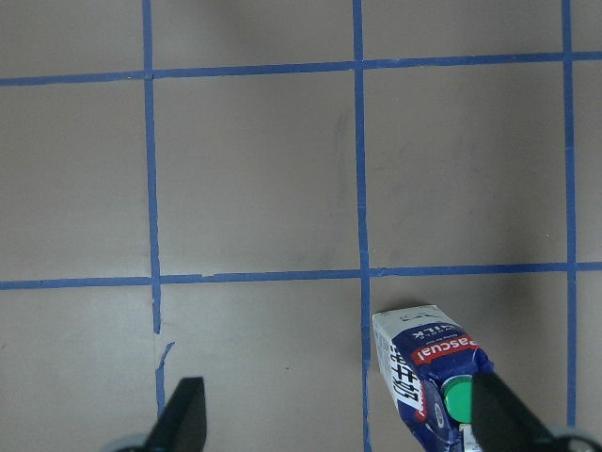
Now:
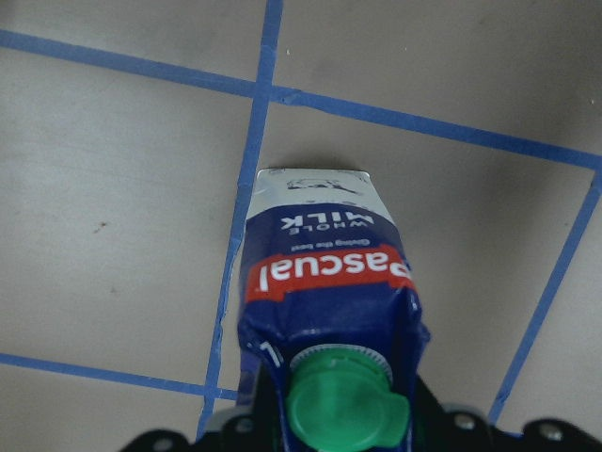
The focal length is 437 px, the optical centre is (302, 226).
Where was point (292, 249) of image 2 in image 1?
[426, 343]
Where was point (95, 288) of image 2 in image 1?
[284, 414]
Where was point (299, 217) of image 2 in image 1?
[420, 332]
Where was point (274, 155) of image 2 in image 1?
[378, 306]
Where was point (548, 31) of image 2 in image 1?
[508, 207]
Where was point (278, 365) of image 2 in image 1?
[437, 387]
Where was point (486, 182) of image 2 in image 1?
[505, 293]
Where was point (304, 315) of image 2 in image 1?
[442, 366]
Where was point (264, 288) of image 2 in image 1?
[422, 359]
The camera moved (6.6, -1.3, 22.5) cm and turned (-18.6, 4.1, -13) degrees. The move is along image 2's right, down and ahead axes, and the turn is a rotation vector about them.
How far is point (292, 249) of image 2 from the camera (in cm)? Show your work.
Match in image 1: (426, 343)
Lens distortion: small
Corrected for the turn = (426, 343) rotated by (18.6, -4.1, 13) degrees = (376, 219)
Disparity in x = 376 - 292 = 84 px
Pixels from centre = 376 - 302 = 74 px
Depth = (focal length · move right - pixels from centre · move ahead) / disparity = (437 · 6.6 - 74 · 22.5) / 84 = (2884.2 - 1665) / 84 = 1219.2 / 84 = 14.5 cm
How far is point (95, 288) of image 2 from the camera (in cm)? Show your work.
Match in image 1: (284, 414)
Lens distortion: small
Corrected for the turn = (284, 414) rotated by (18.6, -4.1, 13) degrees = (231, 252)
Disparity in x = 231 - 95 = 136 px
Pixels from centre = 231 - 302 = -71 px
Depth = (focal length · move right - pixels from centre · move ahead) / disparity = (437 · 6.6 - (-71) · 22.5) / 136 = (2884.2 - (-1597.5)) / 136 = 4481.7 / 136 = 33.0 cm
